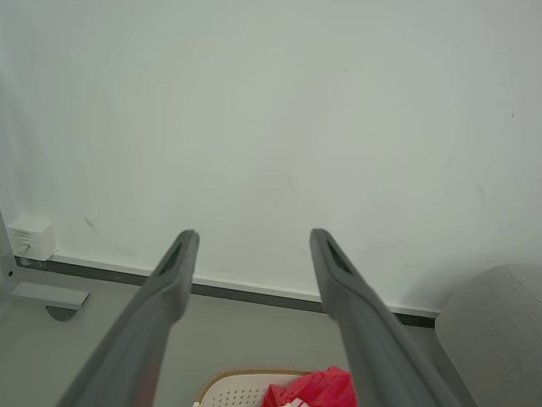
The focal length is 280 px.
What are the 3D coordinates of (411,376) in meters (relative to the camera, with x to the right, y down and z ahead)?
(0.028, 0.035, 0.055)

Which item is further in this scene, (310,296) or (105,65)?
(310,296)

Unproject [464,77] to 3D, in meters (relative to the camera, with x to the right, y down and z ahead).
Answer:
(0.367, -0.240, 0.552)

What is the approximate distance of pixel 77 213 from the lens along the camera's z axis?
640 mm

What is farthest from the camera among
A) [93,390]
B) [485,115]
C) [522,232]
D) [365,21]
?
[522,232]

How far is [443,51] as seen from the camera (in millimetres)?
531

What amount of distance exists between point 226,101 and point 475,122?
506mm

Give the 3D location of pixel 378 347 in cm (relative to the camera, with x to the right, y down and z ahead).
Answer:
(2.4, 3.3, 6.3)

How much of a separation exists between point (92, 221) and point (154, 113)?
327mm

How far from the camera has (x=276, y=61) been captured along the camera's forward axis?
0.525m

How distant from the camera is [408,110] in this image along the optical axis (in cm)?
57.4

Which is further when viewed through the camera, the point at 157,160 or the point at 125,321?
the point at 157,160

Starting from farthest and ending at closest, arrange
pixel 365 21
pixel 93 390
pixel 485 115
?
pixel 485 115
pixel 365 21
pixel 93 390

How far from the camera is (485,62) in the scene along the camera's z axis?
0.542 meters

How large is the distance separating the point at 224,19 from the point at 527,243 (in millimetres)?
885

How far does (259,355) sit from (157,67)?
0.662m

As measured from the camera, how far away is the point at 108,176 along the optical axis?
1.974ft

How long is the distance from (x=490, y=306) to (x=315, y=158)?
461mm

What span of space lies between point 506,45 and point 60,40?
0.829 meters

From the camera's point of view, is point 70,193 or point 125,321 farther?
point 70,193

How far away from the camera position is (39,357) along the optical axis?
508 millimetres

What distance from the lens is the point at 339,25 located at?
19.90 inches

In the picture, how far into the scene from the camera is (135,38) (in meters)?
0.492
